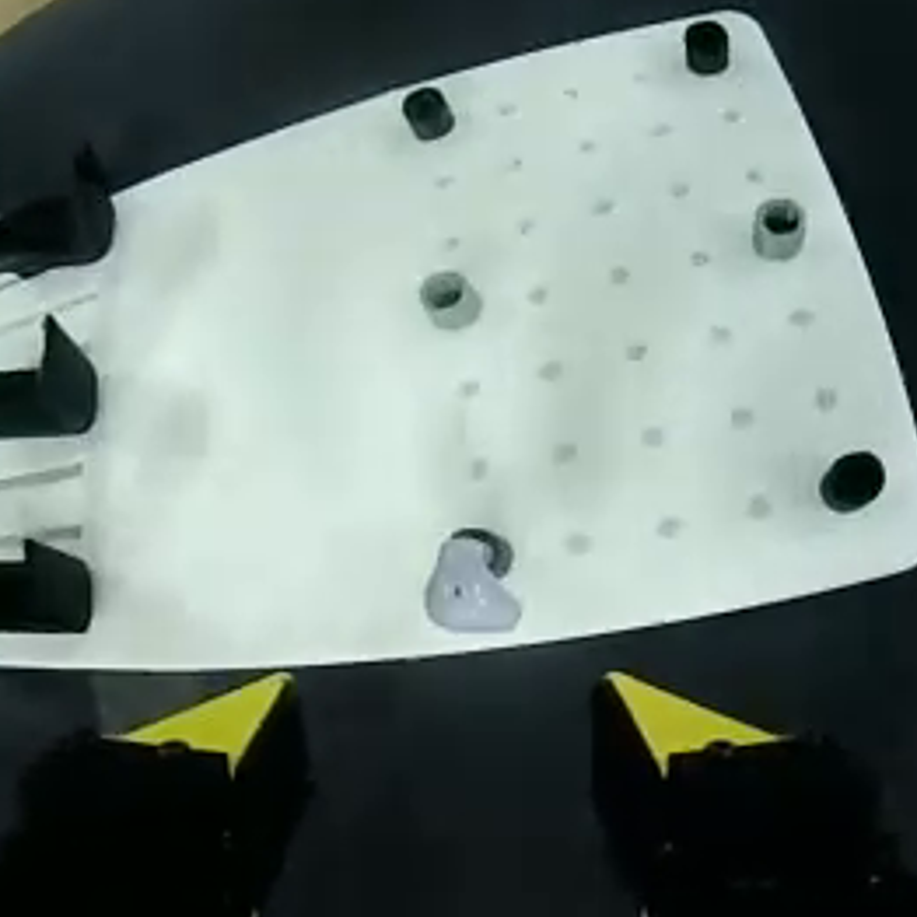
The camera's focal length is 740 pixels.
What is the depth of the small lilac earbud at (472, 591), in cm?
13.8
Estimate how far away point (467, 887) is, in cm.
14.6
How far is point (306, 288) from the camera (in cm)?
19.4
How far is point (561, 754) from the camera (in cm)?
15.0
